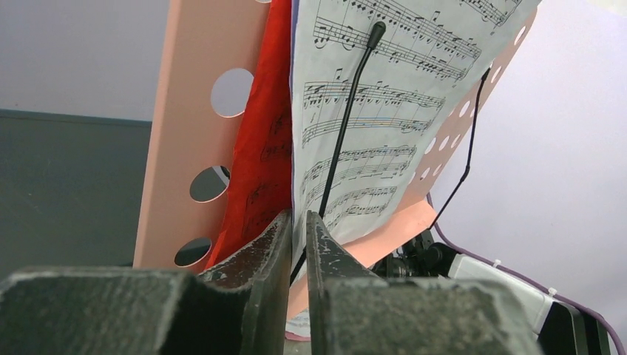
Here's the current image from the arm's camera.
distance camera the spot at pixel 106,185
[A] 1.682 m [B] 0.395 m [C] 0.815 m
[B]
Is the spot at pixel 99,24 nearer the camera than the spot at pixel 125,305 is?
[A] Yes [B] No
[B]
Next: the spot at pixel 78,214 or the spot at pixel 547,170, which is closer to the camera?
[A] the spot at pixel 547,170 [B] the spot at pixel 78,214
[B]
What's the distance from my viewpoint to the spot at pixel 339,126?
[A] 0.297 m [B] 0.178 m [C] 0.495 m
[B]
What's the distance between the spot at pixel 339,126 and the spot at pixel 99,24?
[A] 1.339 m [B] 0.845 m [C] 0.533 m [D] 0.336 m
[C]
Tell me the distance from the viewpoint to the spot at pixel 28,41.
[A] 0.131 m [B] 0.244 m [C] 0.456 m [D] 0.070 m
[C]
